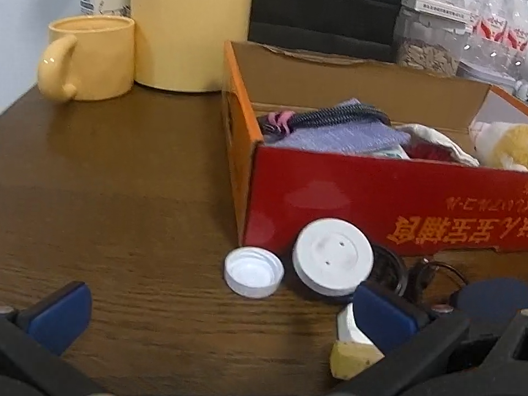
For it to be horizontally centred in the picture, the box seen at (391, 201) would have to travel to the left.
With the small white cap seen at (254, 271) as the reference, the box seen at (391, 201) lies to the right in the picture.
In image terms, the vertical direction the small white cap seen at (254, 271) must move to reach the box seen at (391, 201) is up.
